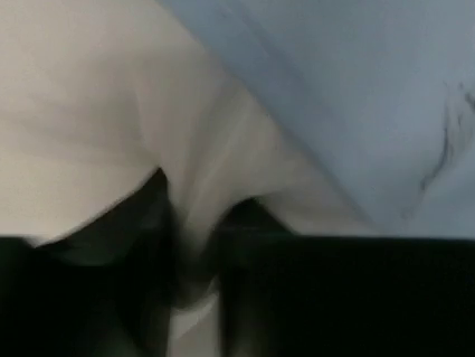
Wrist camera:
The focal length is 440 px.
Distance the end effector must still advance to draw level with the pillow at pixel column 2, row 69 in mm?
9 millimeters
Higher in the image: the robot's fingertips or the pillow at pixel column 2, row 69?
the pillow at pixel column 2, row 69
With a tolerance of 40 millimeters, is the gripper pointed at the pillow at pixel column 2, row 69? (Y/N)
N
